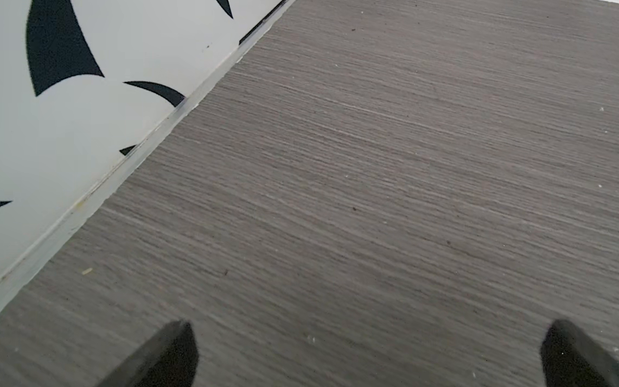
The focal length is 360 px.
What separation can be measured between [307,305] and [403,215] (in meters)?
0.07

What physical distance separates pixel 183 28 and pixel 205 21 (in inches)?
1.08

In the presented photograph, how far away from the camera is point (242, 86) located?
11.08 inches

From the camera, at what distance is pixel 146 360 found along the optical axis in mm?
89

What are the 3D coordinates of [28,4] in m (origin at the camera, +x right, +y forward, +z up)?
(-0.164, 0.230, 0.107)

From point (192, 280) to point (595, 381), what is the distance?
17.3 centimetres

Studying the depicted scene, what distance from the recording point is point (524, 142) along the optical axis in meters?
0.22

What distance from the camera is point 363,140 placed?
0.781ft

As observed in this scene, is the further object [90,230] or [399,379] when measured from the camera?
[90,230]

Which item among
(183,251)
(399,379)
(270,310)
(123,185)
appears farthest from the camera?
(123,185)

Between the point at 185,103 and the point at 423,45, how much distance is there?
227 mm

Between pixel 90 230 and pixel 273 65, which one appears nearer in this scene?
pixel 90 230

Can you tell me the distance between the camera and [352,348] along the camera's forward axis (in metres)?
0.17

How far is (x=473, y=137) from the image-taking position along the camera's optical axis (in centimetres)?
22.8

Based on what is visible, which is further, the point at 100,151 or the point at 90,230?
the point at 100,151

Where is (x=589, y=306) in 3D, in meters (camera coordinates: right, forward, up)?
(0.133, 0.163, -0.050)

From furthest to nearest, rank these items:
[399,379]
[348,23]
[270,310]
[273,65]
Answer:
[348,23]
[273,65]
[270,310]
[399,379]

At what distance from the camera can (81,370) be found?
187mm

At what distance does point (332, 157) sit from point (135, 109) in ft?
0.61

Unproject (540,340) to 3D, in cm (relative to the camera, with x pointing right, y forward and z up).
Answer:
(10.4, 16.0, -6.1)

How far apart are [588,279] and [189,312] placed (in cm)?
19.5

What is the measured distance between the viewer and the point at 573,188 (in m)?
0.20

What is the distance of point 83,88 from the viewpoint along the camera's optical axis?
277 millimetres
